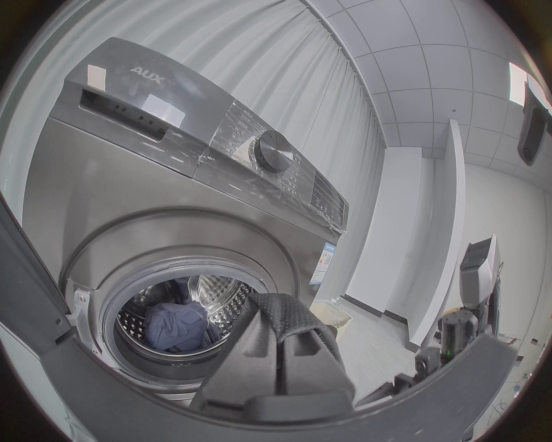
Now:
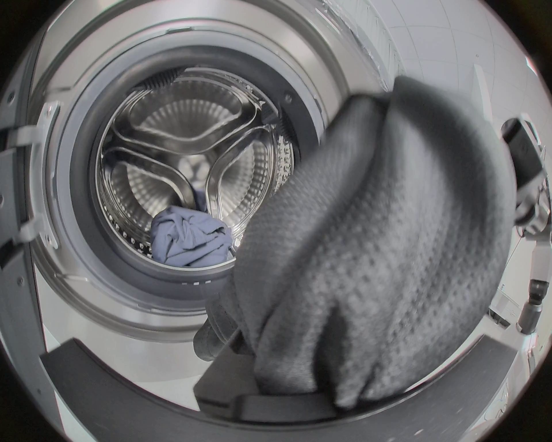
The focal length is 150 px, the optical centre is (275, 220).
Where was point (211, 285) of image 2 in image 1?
[192, 367]
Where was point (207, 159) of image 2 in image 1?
hidden
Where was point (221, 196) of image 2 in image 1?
[200, 287]
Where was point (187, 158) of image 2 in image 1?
hidden
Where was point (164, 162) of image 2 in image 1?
hidden
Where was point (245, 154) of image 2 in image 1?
hidden
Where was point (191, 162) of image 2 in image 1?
hidden
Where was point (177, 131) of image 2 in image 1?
hidden
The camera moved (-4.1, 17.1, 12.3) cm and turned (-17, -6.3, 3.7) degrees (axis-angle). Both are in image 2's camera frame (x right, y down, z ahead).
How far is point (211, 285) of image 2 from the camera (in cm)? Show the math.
Same point in image 1: (192, 367)
Lens distortion: too large to triangulate
Depth by eye ~ 22.3 cm
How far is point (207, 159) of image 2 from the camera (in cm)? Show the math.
Same point in image 1: hidden, so can't triangulate
Depth by eye ~ 34.8 cm
